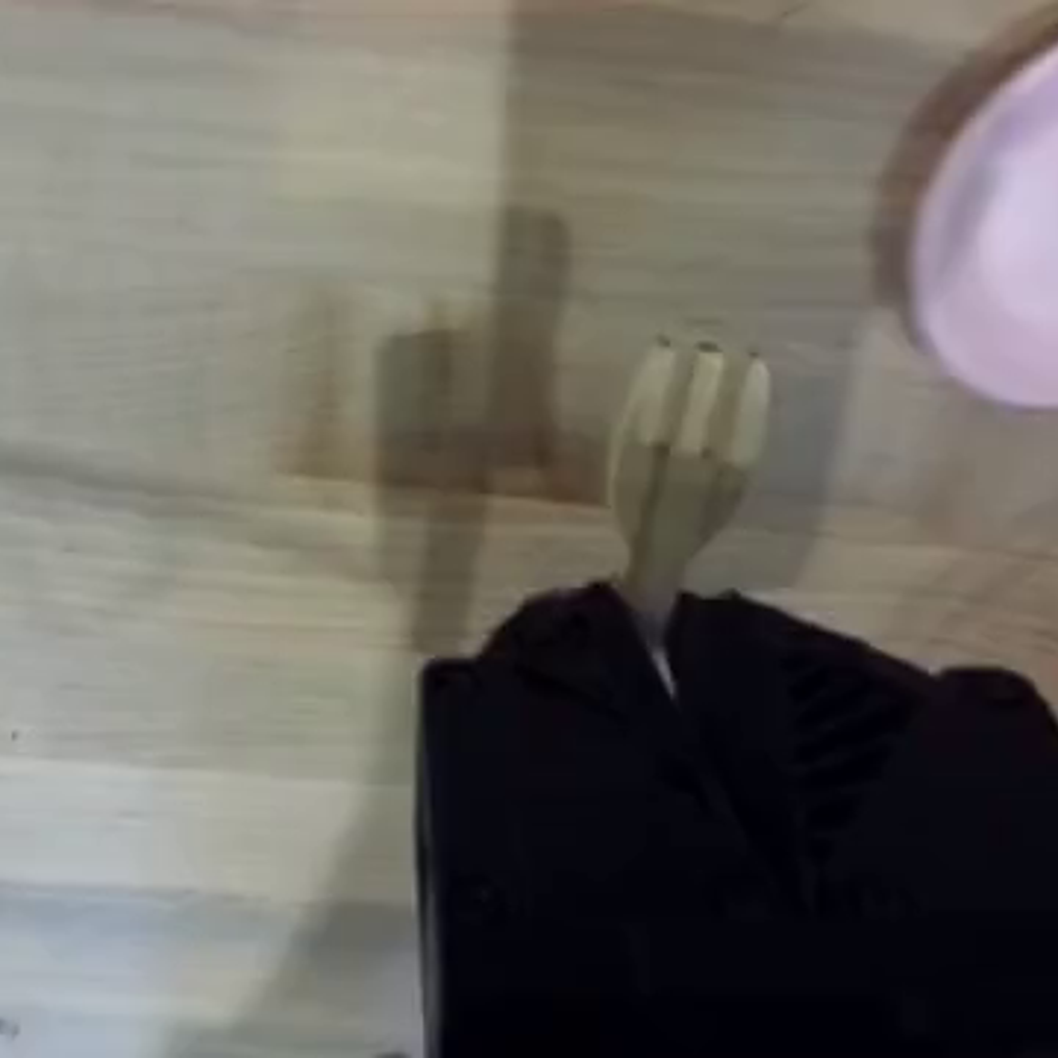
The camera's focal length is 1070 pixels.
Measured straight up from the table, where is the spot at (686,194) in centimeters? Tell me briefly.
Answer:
Measured up from the table, the spot at (686,194) is at 0.0 centimetres.
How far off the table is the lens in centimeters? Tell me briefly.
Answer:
The camera is 22.5 centimetres above the table.
